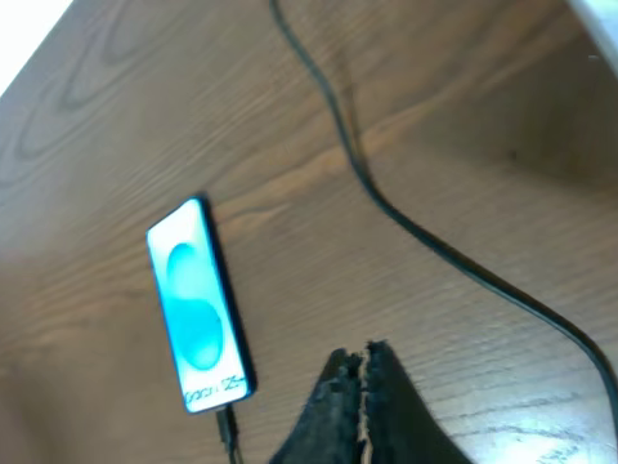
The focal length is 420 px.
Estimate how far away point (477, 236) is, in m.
0.22
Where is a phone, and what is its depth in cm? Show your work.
Position in the image: (213, 362)
Endpoints: (174, 210), (222, 403)
Size in the image = sqrt((222 - 174)^2 + (403 - 210)^2) = 199 px
Actual size ≈ 15.5 cm
Distance from the camera = focal length * actual size / size in the image = 420 * 15.5 / 199 = 32.7 cm
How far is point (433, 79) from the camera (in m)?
0.24
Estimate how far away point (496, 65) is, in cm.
22.4
